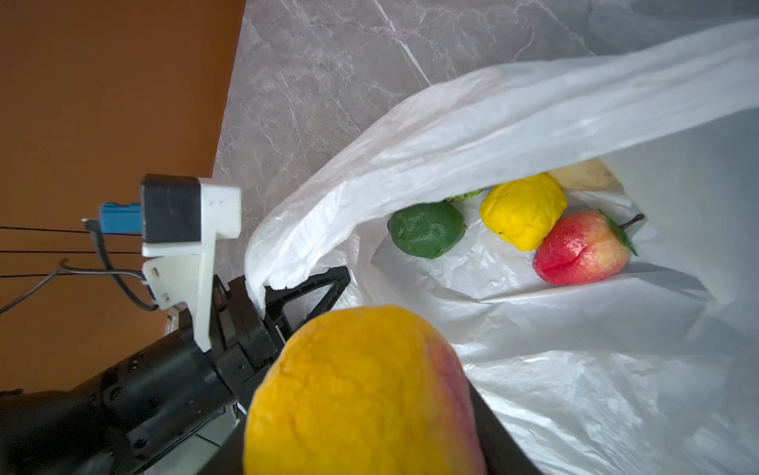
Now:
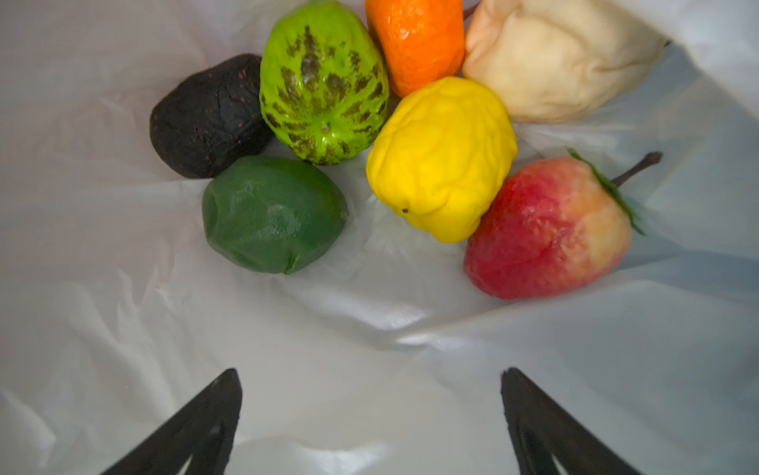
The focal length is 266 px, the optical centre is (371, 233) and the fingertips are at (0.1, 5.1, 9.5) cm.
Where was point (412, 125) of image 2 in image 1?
[507, 195]
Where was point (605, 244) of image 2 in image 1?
[607, 257]
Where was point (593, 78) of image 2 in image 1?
[604, 177]
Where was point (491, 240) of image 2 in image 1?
[547, 251]
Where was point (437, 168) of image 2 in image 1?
[519, 217]
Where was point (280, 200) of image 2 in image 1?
[437, 221]
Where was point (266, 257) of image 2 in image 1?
[426, 248]
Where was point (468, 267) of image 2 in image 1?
[535, 265]
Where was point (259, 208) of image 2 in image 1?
[426, 224]
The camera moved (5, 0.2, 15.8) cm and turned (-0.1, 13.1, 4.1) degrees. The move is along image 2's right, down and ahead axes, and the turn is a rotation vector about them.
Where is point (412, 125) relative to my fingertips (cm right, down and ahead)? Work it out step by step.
In image 1: (507, 195)
Lens distortion: small
Without the rotation = (507, 195) rotated by (0.1, -13.1, -4.1) degrees = (435, 191)
Shift in y = 191 - 125 = 66 px
Pixels from centre = 191 - 233 = -42 px
Depth = (focal length * move down - pixels from centre * move ahead) / shift = (266 * 0.2 - (-42) * 15.8) / 66 = (53.2 - (-663.6)) / 66 = 716.8 / 66 = 10.9 cm
Right of the camera ~ 1.7 cm
Down from the camera ~ -4.1 cm
Offset = (right, down, depth) - fingertips = (1.7, -4.1, 10.9) - (0.1, 5.1, 9.5) = (1.6, -9.2, 1.4) cm
If I closed now, would that point be between the fingertips? no
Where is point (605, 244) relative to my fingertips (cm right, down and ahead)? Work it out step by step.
In image 1: (607, 257)
Lens distortion: small
Without the rotation = (607, 257) rotated by (0.1, -13.1, -4.1) degrees = (516, 241)
Shift in x = 516 - 605 = -89 px
Pixels from centre = 516 - 371 = 145 px
Depth = (focal length * move right - pixels from centre * move ahead) / shift = (266 * 5 - 145 * 15.8) / (-89) = (1330 - 2291) / (-89) = -961 / (-89) = 10.8 cm
Right of the camera = (x - centre x) * depth / focal length = (605 - 371) * 10.8 / 266 = 9.5 cm
Down from the camera = (y - centre y) * depth / focal length = (244 - 233) * 10.8 / 266 = 0.4 cm
Offset = (right, down, depth) - fingertips = (9.5, 0.4, 10.8) - (0.1, 5.1, 9.5) = (9.4, -4.7, 1.3) cm
If I closed now, would that point be between the fingertips? no
